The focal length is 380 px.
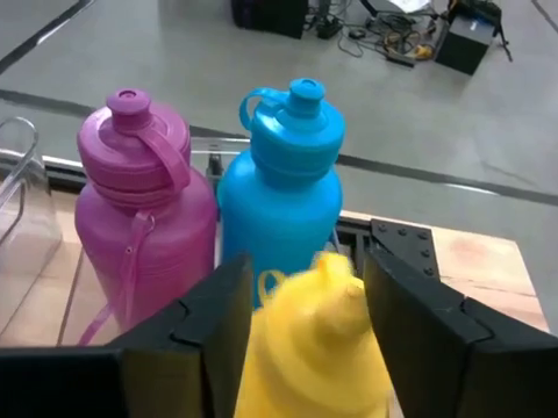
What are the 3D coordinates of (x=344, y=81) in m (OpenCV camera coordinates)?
(0.391, -0.758, 2.243)

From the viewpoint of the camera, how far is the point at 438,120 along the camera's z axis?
2133 mm

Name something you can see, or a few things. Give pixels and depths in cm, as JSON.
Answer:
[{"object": "loop cap", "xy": [300, 134], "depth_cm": 18.0}, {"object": "yellow plastic squeeze bottle", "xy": [316, 331], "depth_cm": 10.6}, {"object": "magenta plastic bottle", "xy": [137, 221], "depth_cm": 17.6}]

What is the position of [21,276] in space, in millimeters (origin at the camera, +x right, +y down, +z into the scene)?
(-198, 52, 291)

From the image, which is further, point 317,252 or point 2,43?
point 2,43

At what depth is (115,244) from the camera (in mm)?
182

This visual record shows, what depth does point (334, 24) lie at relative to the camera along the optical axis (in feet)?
8.47

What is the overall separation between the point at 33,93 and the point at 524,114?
107.45 inches

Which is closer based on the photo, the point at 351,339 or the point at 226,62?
the point at 351,339

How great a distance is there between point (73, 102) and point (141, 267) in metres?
1.87

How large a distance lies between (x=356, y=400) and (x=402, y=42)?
2.93 m

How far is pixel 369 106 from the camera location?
2.12m

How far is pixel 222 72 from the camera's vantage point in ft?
6.90

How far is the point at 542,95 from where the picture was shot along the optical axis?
2.50 m

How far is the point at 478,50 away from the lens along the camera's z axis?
2.45 m

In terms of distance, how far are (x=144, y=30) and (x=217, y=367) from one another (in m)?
2.59

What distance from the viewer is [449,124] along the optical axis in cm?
212.2

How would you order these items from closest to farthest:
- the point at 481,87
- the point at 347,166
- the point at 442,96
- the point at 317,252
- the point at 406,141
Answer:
the point at 317,252 < the point at 347,166 < the point at 406,141 < the point at 442,96 < the point at 481,87
